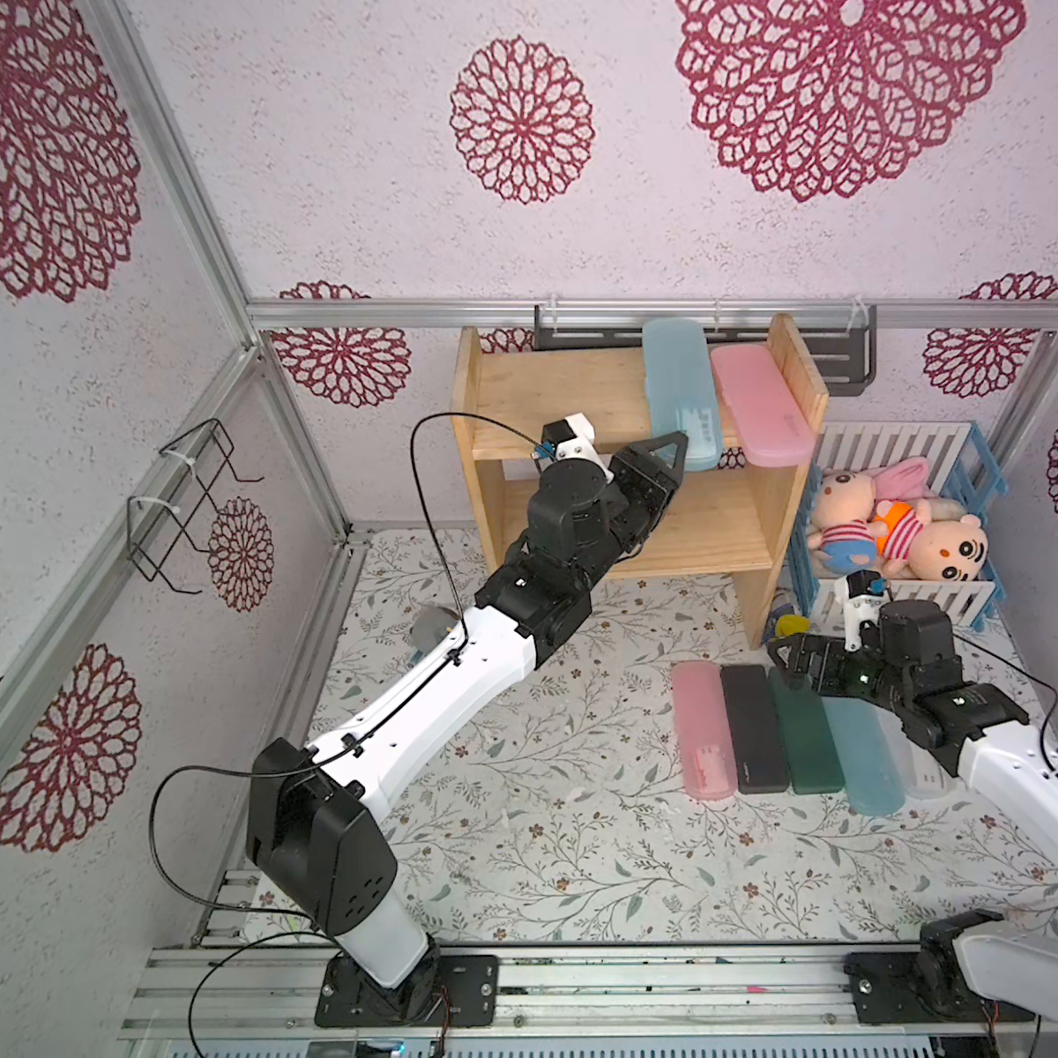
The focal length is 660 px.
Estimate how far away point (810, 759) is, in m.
0.930
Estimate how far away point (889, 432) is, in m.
1.113
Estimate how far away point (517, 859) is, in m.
0.856
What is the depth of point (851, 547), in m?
1.061
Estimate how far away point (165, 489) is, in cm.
75.8
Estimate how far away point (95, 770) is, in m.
0.703
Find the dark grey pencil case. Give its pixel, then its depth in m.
(760, 739), 0.943 m
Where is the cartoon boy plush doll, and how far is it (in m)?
(909, 541), 1.055 m
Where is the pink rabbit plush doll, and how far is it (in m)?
(845, 539), 1.059 m
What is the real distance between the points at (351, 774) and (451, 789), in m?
0.502
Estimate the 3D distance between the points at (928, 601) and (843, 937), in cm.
43.6
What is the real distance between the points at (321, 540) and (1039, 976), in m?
1.229
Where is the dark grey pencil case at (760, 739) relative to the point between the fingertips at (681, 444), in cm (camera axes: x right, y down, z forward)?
13.6, 37.2, 23.7
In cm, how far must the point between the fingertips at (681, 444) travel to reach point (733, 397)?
10.5
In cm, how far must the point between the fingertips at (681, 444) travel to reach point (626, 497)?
11.8
